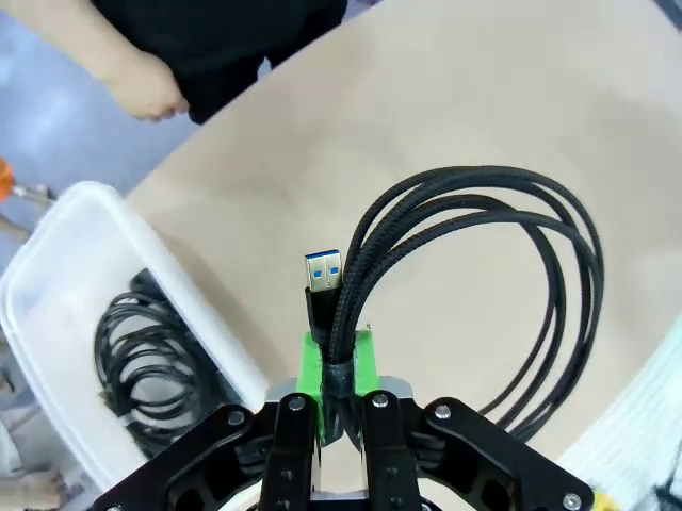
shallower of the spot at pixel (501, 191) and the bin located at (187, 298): The bin located at (187, 298).
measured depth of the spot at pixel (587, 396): 393 mm.
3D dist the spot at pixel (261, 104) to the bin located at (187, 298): 246 mm.
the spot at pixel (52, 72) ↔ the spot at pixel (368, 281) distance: 2209 mm.
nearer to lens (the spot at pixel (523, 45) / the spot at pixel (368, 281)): The spot at pixel (368, 281).
